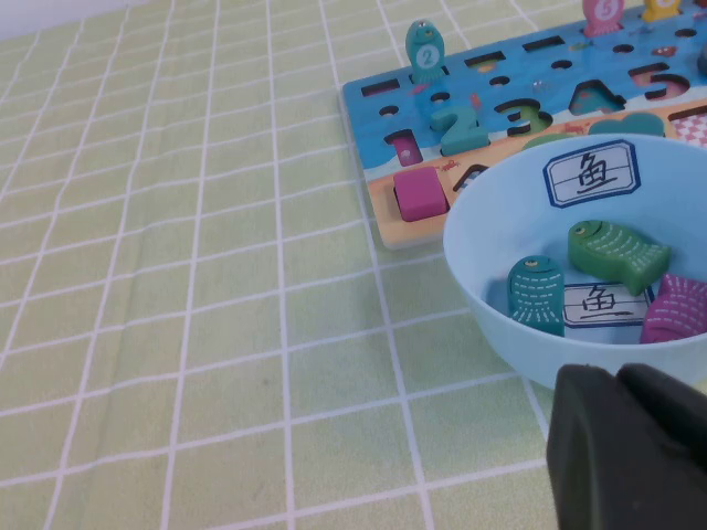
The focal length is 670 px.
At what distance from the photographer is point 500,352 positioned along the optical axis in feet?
0.84

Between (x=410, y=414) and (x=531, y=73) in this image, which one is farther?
(x=531, y=73)

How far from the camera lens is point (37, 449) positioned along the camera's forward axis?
28.9cm

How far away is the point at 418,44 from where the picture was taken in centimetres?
42.9

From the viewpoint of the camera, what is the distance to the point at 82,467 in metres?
0.28

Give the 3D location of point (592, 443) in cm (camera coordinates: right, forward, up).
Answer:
(3.1, 8.9, -2.3)

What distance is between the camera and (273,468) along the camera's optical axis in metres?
0.26

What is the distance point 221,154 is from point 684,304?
0.967 feet

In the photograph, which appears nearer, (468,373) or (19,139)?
(468,373)

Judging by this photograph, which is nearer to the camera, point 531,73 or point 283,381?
point 283,381

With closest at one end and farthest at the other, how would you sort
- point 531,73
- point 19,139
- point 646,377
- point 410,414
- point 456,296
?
point 646,377 → point 410,414 → point 456,296 → point 531,73 → point 19,139

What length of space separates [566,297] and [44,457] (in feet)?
0.75

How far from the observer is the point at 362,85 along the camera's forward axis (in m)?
0.46

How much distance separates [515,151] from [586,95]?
6.8cm

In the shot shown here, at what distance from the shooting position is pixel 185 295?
13.48 inches

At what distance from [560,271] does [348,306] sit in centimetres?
9.5

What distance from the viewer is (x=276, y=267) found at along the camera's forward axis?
0.34 m

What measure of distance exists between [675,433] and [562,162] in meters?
0.22

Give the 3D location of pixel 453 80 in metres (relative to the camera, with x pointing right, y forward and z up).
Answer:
(0.064, 0.436, 0.124)

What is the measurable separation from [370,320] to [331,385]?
0.04 meters

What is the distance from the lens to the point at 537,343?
224 millimetres

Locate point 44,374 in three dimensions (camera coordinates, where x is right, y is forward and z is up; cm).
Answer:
(-14.7, 32.2, -4.9)

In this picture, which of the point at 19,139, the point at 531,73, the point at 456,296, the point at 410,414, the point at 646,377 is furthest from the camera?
the point at 19,139
